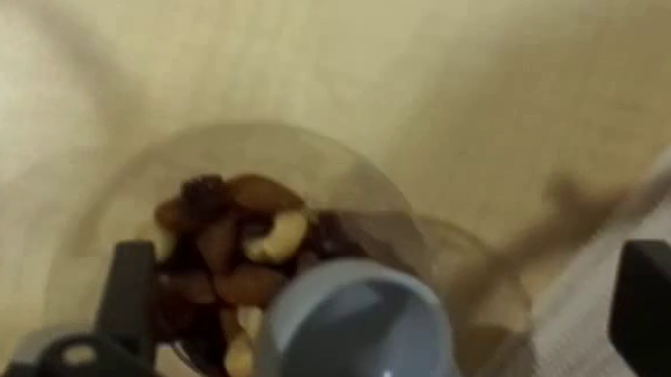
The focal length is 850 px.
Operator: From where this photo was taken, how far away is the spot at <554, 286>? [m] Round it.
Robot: 0.26
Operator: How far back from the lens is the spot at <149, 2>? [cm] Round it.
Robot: 26
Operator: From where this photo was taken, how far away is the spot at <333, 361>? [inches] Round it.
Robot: 7
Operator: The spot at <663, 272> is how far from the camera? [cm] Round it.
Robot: 15
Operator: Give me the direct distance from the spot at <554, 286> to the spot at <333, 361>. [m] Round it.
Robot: 0.10
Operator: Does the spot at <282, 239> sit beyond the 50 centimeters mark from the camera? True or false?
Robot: False.
